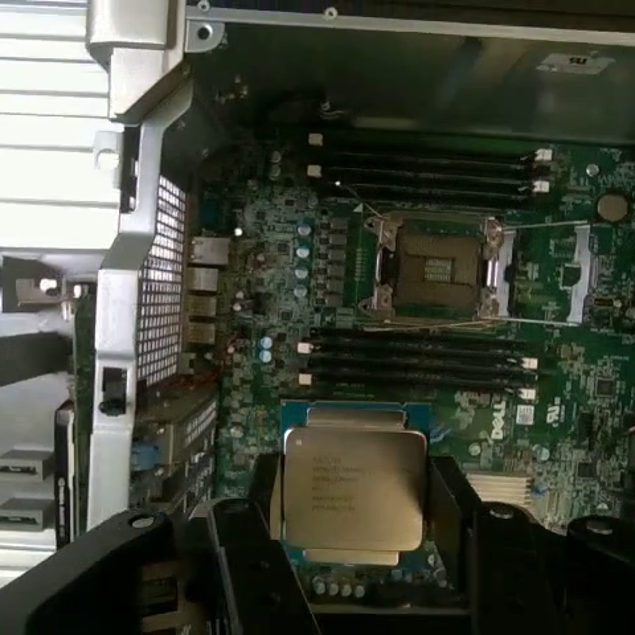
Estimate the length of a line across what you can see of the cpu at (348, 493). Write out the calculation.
Real size ≈ 4.1 cm
Opposite edges: (346, 564), (351, 409)
Size in the image = √((351 - 346)² + (564 - 409)²) = 155 px
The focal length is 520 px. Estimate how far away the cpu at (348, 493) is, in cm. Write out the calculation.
Distance = focal length · real size / size in the image = 520 · 4.1 / 155 = 13.8 cm
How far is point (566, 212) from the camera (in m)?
0.36
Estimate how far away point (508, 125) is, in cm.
33.3
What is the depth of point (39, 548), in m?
0.37
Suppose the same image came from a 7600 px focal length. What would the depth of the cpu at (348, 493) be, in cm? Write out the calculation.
Distance = focal length · real size / size in the image = 7600 · 4.1 / 155 = 201.0 cm
